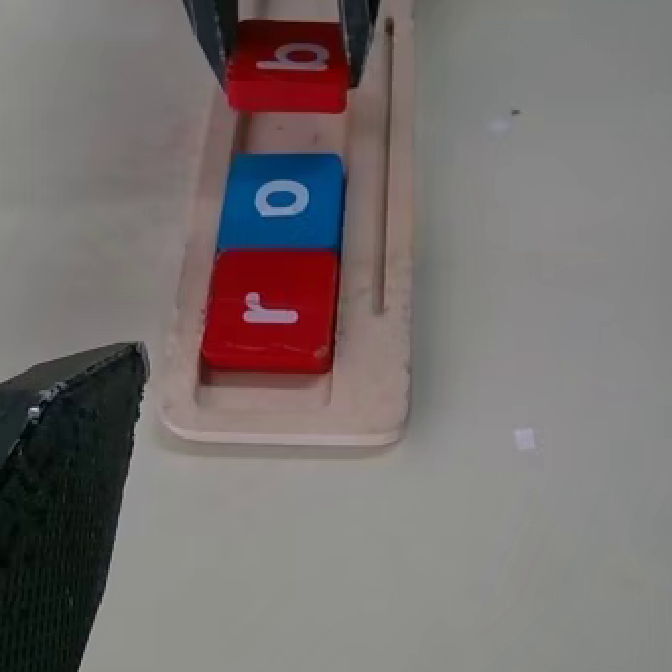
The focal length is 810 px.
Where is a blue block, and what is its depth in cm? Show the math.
Location: (283, 202)
Endpoints: (224, 203), (342, 203)
Size in pixels = 342 - 224 = 118 px
Actual size ~ 3.0 cm
Distance = focal length * actual size / size in pixels = 810 * 3.0 / 118 = 20.6 cm
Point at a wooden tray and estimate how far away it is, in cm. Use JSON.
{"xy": [352, 405], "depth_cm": 18.2}
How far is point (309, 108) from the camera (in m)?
0.20
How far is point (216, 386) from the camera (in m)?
0.19
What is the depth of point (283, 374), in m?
0.19
